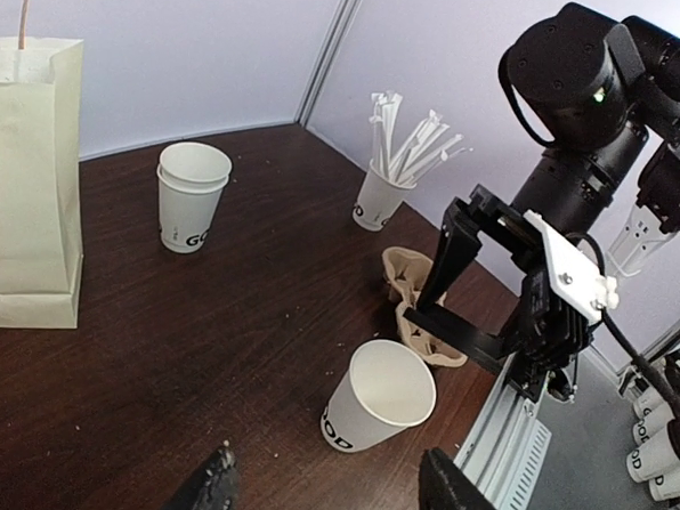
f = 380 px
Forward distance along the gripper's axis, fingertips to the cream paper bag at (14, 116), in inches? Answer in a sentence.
The gripper's remaining advance to be level with the cream paper bag at (14, 116) is 5.7 in.

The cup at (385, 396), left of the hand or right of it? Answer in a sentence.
To bring the tool in line with the cup at (385, 396), nudge it right.

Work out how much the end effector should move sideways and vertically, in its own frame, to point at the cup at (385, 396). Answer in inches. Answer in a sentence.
Aligning the claw with the cup at (385, 396) in the gripper's own frame takes 2.3 in right and 7.4 in down.

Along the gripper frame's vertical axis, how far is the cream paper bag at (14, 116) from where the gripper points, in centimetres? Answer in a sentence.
The up/down offset of the cream paper bag at (14, 116) from the tool axis, in the tool frame, is 10.2 cm up.

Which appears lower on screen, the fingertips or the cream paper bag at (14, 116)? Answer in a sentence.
The fingertips are lower in the photo.

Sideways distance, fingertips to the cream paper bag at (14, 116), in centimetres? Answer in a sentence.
The lateral offset of the cream paper bag at (14, 116) from the gripper fingertips is 21.1 cm left.

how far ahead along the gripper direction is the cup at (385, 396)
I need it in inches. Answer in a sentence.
Projected onto the approach axis, the distance from the fingertips to the cup at (385, 396) comes to 8.9 in.

